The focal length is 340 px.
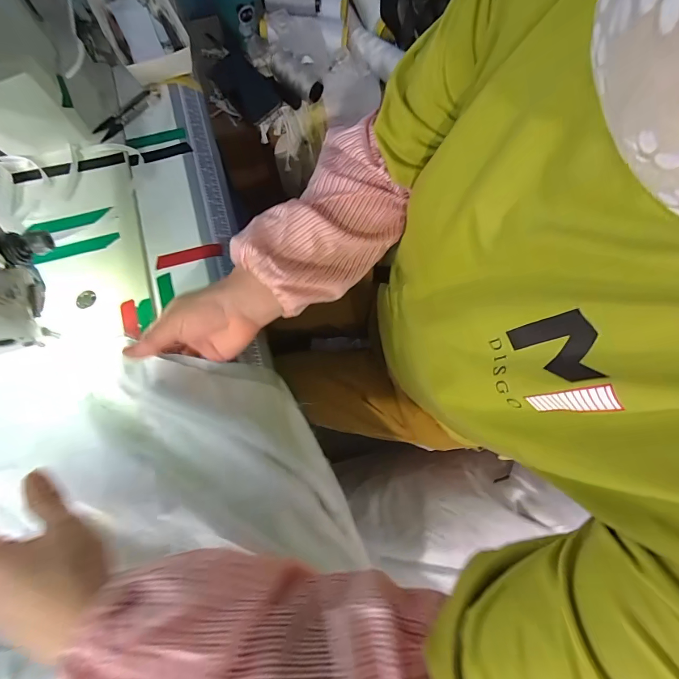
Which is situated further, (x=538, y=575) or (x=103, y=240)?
(x=103, y=240)

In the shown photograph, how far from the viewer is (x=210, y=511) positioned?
308mm

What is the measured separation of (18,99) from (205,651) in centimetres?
54.3

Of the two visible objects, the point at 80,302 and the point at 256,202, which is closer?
the point at 80,302

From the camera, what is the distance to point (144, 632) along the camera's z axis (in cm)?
18.1

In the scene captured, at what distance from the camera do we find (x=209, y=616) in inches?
7.71

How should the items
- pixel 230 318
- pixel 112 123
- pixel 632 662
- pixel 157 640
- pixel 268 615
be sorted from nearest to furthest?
pixel 632 662 < pixel 157 640 < pixel 268 615 < pixel 230 318 < pixel 112 123

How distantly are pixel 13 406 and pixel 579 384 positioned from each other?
0.499 metres

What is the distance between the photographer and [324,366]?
0.548 meters

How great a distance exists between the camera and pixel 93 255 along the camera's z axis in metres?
0.406

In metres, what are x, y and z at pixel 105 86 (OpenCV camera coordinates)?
(-0.332, -0.359, 0.478)

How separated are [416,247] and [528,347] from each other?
148 millimetres

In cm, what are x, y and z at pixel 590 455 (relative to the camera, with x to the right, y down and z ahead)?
(12.4, 5.7, 16.6)

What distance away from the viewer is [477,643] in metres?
0.179

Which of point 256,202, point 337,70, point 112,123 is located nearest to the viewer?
point 112,123

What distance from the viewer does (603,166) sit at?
6.31 inches

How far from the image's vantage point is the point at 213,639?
185mm

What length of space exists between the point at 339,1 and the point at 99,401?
0.871 metres

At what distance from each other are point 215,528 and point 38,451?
0.203 m

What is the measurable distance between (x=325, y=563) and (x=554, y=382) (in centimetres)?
27.4

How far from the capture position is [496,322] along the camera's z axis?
0.746 feet

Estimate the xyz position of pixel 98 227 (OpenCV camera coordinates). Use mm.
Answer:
(-297, -139, 414)

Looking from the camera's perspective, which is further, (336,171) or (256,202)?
(256,202)
